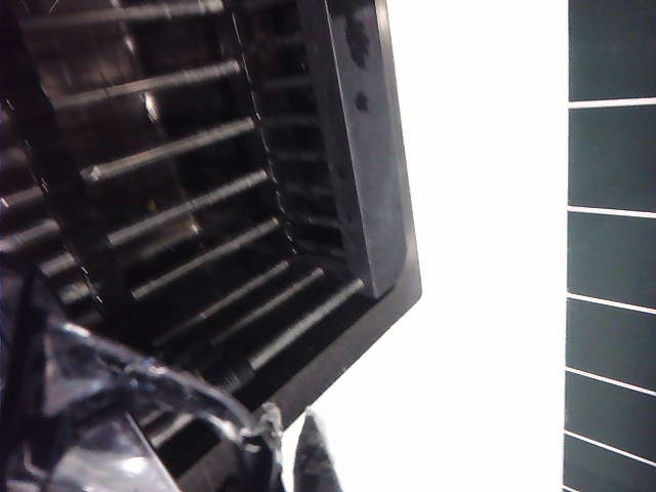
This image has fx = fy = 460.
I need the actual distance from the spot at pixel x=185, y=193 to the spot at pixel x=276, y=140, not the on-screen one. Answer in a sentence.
The real-world distance between the spot at pixel x=185, y=193 and the spot at pixel x=276, y=140 is approximately 2.3 in.
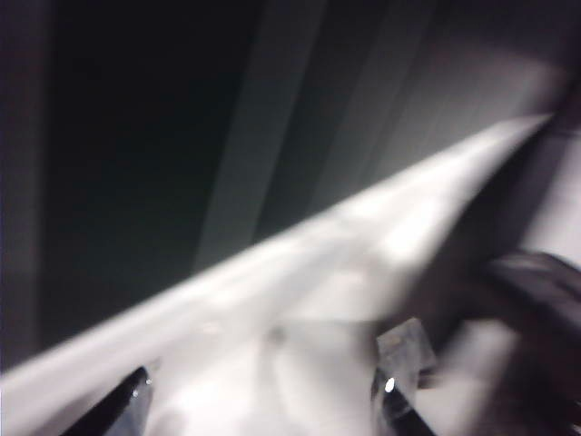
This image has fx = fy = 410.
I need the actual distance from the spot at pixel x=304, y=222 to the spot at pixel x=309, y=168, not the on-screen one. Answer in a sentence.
The real-world distance between the spot at pixel x=304, y=222 and the spot at pixel x=309, y=168 is approximately 1.4 in.
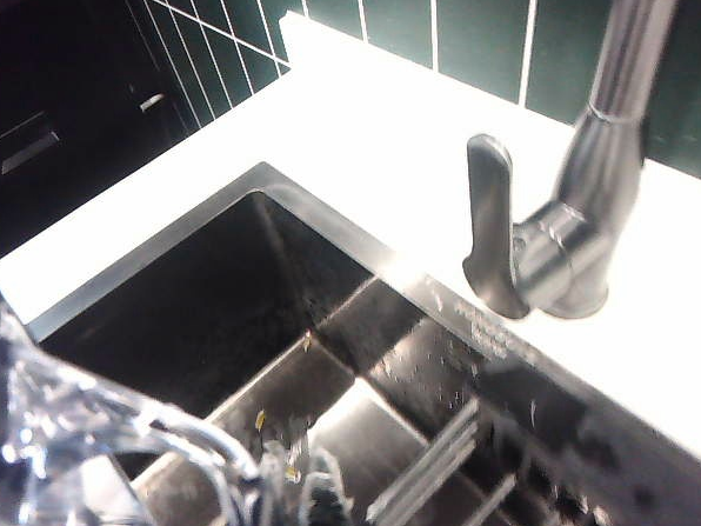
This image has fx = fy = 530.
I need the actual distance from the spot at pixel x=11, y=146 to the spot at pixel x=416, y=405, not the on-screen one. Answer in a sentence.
The real-world distance between the spot at pixel x=11, y=146 and the spot at pixel x=416, y=405 is approximately 27.6 in.
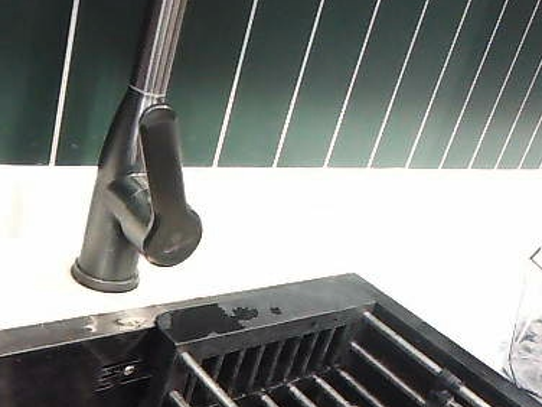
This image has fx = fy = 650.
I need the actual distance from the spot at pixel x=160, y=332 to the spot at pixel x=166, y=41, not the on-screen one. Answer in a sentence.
The real-world distance between the spot at pixel x=160, y=332 and the spot at pixel x=166, y=41 is approximately 7.3 in.
